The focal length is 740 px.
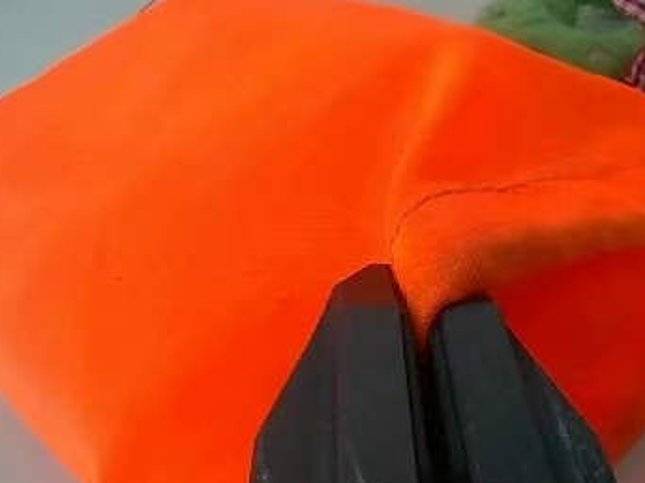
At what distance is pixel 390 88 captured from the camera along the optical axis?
161mm

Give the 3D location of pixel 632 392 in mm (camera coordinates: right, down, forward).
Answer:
(48, 23, 114)

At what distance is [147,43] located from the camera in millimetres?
215

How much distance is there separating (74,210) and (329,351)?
0.117m

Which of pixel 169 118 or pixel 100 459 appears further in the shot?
pixel 169 118

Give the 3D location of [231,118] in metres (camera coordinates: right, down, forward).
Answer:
(-0.021, -0.029, 0.173)

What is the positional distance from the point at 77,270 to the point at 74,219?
0.055 ft

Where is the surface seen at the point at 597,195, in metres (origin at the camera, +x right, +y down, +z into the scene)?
(0.039, -0.007, 0.106)

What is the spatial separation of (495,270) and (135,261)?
0.293 feet

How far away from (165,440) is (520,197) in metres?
0.071

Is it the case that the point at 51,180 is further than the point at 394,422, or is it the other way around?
the point at 51,180

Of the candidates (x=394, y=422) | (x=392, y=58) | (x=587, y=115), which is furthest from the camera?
(x=392, y=58)

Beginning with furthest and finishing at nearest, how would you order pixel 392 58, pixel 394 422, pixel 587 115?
pixel 392 58, pixel 587 115, pixel 394 422

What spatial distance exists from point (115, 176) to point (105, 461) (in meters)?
0.072

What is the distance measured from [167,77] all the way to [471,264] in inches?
5.36

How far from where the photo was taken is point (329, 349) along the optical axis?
0.252ft

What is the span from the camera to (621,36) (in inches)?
6.73

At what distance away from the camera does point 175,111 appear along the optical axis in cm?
18.7

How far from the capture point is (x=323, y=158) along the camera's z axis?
0.149 m

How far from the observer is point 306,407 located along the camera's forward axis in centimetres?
7.0

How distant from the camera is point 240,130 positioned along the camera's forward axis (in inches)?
6.62

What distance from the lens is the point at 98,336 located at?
150 millimetres

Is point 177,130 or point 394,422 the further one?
point 177,130
